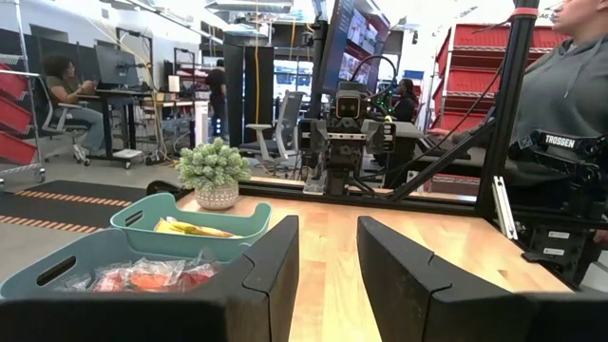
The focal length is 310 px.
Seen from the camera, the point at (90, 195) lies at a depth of 114.5 inches.
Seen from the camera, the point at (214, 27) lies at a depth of 200.2 inches.
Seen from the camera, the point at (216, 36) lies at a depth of 204.2 inches.
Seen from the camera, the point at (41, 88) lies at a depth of 131.7 inches.
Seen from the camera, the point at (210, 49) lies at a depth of 202.9 inches.
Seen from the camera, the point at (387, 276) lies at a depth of 3.1 inches.
